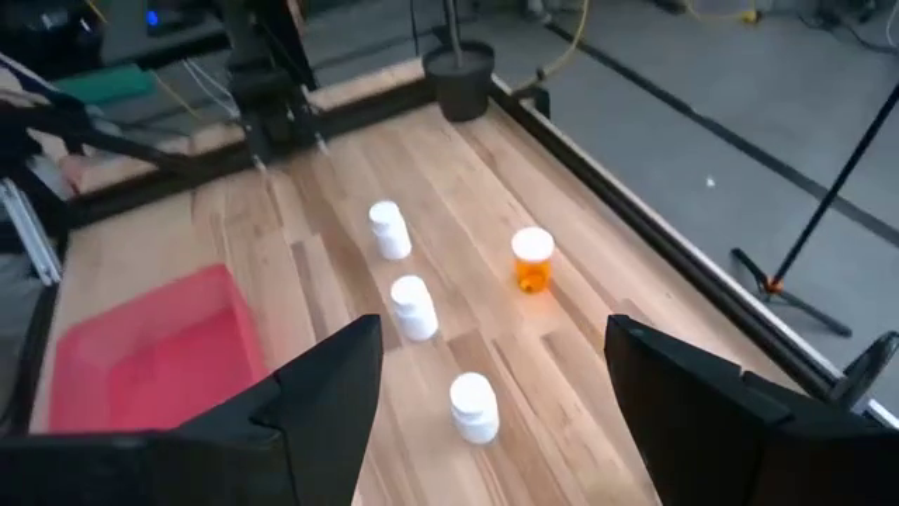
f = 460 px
**If the gripper slid straight sideways into the white cap at x=531, y=239, which side of the white cap at x=531, y=239, as the camera sees it, would not take the hit, right or left?**
Right

**If the gripper moved sideways into the white-capped bottle at x=413, y=302, which side of the gripper, right or left, would trail behind the contact, as the camera sees it?**
Right

